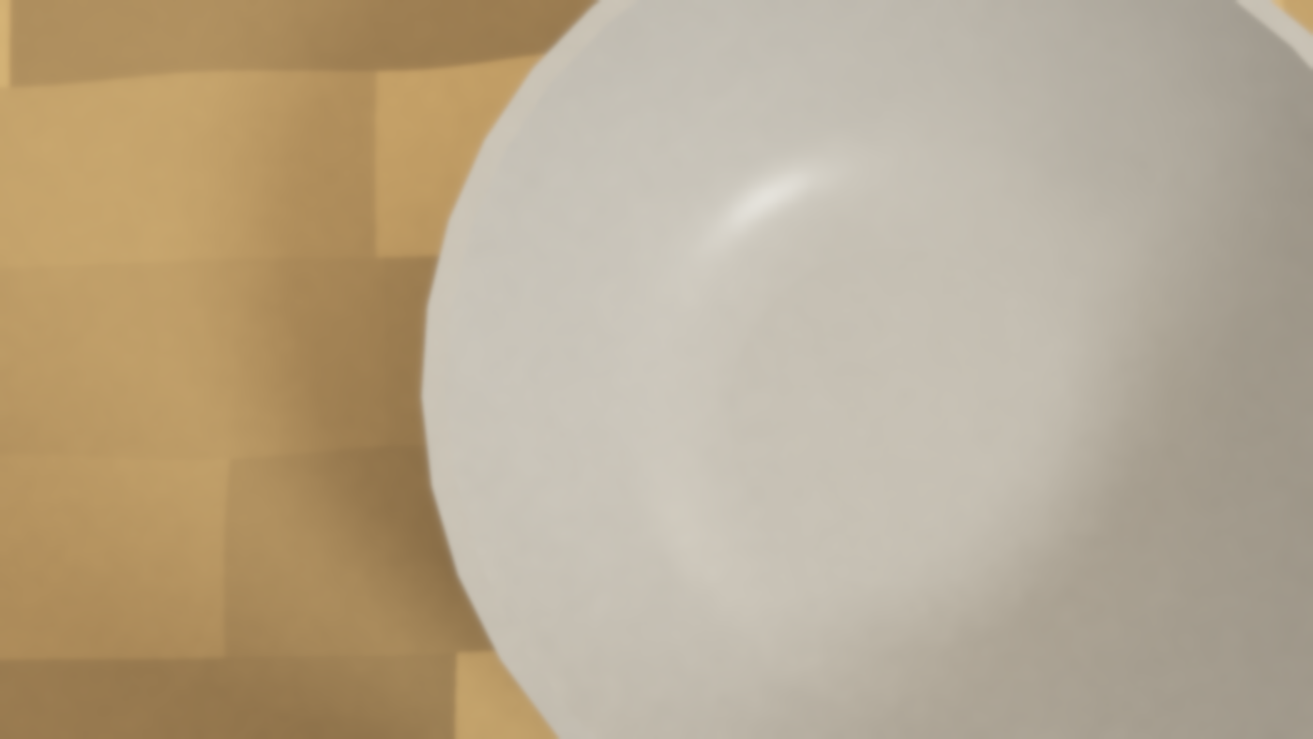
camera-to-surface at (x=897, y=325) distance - 0.24 metres
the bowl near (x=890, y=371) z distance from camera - 0.24 metres
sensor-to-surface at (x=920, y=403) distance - 0.24 metres
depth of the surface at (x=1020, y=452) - 0.24 metres
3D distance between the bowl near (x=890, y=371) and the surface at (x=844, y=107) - 0.04 metres
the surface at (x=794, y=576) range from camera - 0.23 metres
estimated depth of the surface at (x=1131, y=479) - 0.24 metres
